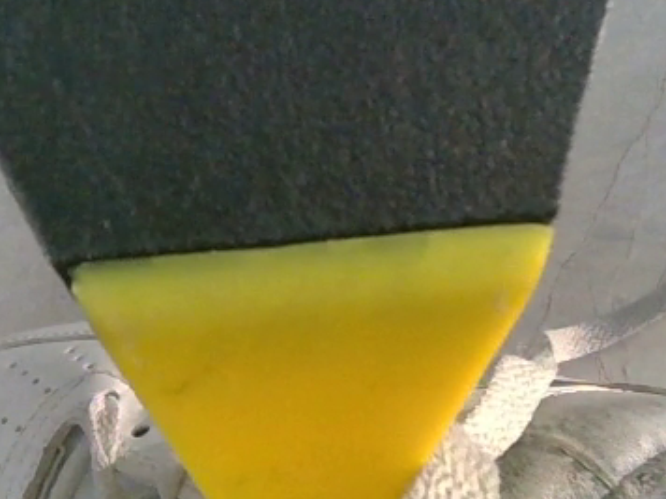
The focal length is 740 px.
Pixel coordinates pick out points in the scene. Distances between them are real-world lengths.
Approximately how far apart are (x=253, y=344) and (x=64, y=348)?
5.91 inches

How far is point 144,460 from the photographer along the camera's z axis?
0.141 m

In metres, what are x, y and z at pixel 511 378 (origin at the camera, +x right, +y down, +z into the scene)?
(0.024, 0.018, 0.102)

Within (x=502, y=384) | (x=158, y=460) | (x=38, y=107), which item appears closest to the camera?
(x=38, y=107)

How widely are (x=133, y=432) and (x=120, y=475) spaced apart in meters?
0.013

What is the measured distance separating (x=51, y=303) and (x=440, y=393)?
22.4 cm

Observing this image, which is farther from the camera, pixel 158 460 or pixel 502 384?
pixel 158 460

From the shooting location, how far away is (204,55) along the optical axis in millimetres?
41

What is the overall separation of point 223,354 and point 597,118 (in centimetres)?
20.1

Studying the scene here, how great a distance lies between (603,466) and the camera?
9.6 centimetres

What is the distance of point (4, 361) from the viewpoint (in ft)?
0.613

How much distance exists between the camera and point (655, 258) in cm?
20.5

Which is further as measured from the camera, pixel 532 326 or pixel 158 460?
pixel 532 326

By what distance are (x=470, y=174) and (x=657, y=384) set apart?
0.548 feet

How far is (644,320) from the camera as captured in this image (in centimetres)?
19.9

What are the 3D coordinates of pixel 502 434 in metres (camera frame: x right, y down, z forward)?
(0.021, 0.023, 0.093)

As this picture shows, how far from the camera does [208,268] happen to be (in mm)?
48

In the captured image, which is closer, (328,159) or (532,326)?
(328,159)

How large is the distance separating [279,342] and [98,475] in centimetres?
10.6

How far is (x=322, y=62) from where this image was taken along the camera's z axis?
0.042 metres

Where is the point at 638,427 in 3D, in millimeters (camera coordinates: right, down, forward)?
(41, 24, 101)

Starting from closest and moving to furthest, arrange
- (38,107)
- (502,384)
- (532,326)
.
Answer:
1. (38,107)
2. (502,384)
3. (532,326)

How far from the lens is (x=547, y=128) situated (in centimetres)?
4.6
